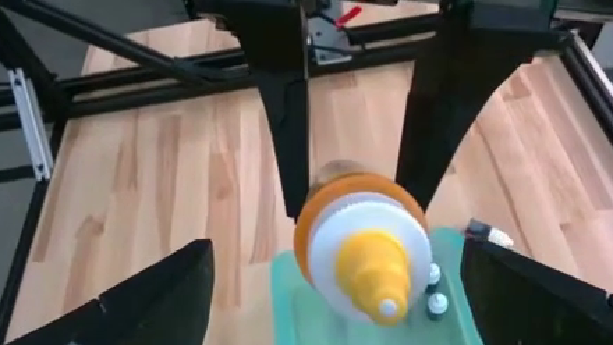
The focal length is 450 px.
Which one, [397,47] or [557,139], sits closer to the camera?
[557,139]

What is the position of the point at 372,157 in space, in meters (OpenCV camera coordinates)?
(0.083, -0.018, 0.574)

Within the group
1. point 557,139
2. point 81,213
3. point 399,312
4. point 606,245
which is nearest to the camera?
point 399,312

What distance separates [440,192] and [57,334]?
20.00 inches

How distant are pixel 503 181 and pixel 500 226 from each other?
60mm

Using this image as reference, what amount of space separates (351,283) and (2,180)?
2.099 metres

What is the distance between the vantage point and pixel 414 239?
98 mm

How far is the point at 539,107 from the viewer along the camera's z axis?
58.0cm

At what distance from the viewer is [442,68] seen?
0.134 metres

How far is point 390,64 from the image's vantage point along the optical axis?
0.665 meters

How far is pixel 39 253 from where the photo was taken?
1.843 feet

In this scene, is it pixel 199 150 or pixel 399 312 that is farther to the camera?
pixel 199 150

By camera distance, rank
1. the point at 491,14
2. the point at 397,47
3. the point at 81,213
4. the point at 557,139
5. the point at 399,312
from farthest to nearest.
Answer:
the point at 397,47
the point at 81,213
the point at 557,139
the point at 491,14
the point at 399,312

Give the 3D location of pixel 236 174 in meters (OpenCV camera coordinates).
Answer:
(-0.091, 0.003, 0.591)

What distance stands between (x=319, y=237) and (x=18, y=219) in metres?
0.659

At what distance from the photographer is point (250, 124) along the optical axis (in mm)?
638

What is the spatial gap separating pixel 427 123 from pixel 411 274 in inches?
2.28

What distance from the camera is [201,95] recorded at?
2.237 ft

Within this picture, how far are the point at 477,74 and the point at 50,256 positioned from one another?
0.579 meters

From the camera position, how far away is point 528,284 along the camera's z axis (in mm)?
82

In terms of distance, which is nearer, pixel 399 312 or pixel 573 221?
pixel 399 312

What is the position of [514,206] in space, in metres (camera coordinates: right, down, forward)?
(0.234, 0.038, 0.507)

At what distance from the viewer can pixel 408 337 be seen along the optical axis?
0.443 m
